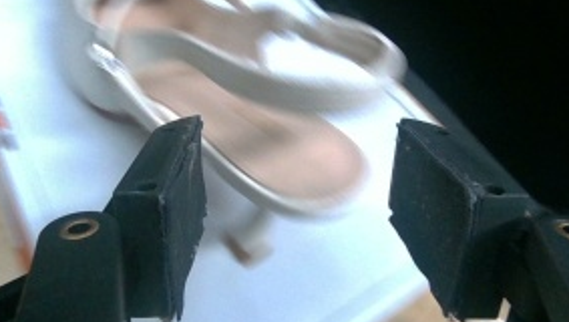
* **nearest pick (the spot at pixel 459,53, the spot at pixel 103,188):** the spot at pixel 103,188
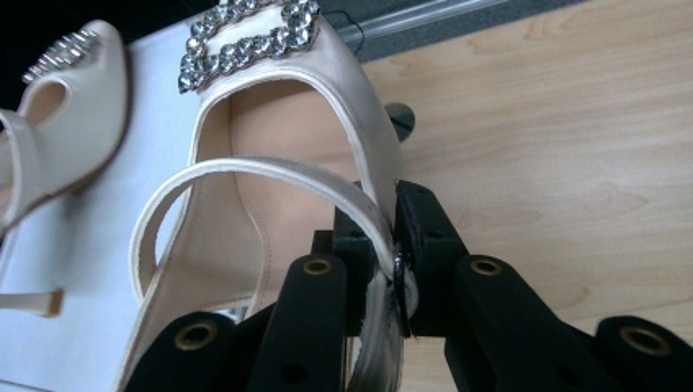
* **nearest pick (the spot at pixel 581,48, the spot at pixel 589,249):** the spot at pixel 589,249
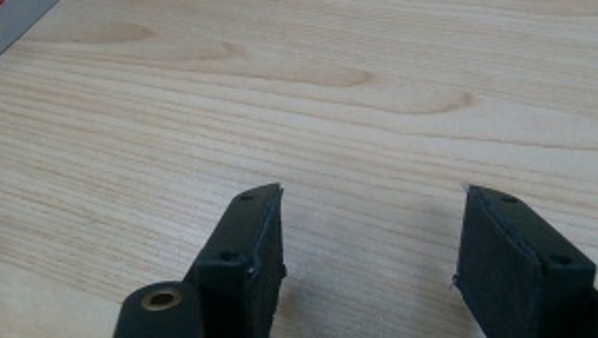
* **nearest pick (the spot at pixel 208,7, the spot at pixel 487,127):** the spot at pixel 487,127
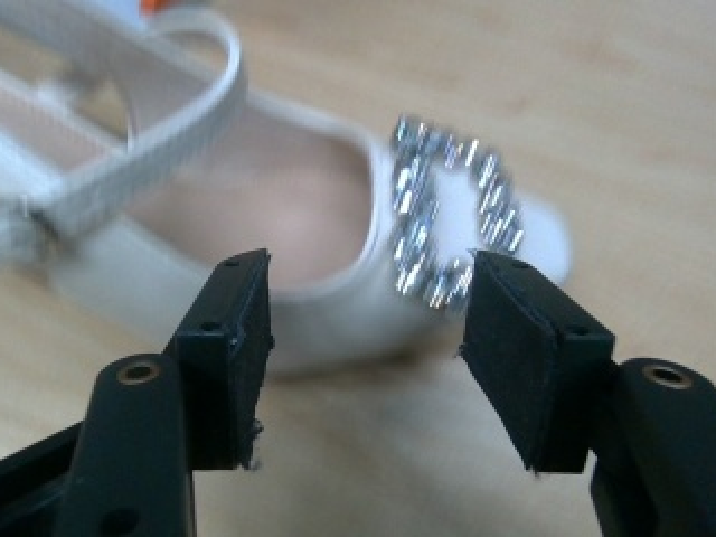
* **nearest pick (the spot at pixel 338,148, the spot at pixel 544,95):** the spot at pixel 338,148
